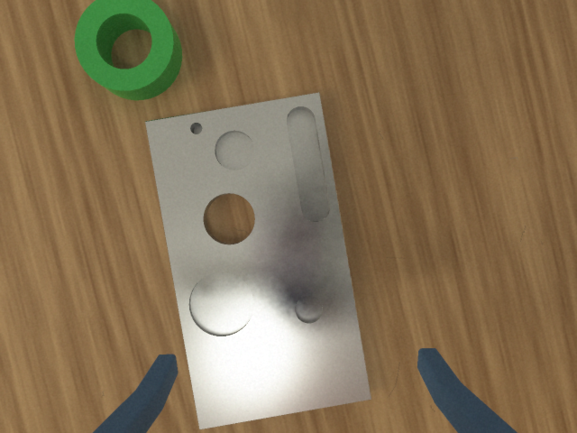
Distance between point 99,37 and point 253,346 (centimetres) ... 20 cm
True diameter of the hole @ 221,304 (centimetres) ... 4 cm
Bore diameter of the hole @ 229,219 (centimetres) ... 3 cm
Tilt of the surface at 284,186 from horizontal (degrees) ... 0°
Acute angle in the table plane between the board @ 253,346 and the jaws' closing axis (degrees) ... 82°
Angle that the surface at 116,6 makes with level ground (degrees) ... 0°
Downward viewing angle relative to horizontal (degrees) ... 89°
